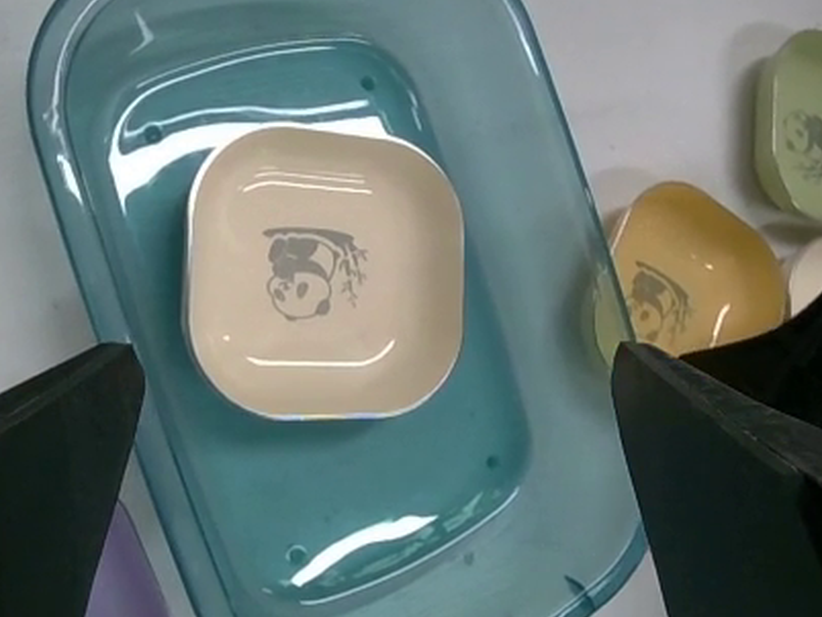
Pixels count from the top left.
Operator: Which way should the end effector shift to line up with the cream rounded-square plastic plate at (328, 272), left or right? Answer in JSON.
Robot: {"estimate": "left"}
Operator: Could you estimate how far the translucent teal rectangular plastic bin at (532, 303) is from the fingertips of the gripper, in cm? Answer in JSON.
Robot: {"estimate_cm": 32.5}
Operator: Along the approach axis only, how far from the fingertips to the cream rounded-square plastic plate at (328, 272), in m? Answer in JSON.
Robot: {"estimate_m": 0.184}
